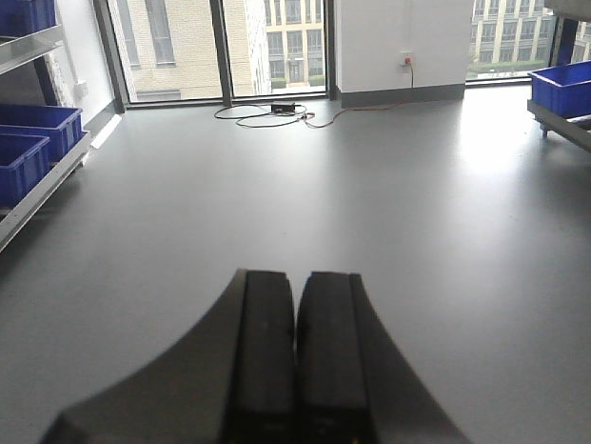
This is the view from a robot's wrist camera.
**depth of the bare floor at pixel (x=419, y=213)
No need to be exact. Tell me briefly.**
The camera sees the bare floor at pixel (x=419, y=213) at a depth of 1.9 m.

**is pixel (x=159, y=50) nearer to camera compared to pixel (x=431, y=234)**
No

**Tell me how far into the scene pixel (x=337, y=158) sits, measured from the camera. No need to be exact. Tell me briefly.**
From where the picture was taken, pixel (x=337, y=158) is about 2.5 m away.

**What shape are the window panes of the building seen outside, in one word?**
Rectangular

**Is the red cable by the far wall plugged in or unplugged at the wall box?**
It appears plugged in, as it runs up to the box on the wall.

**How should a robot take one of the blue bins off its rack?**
Grip it firmly by the rim and keep it level while sliding it off the shelf.

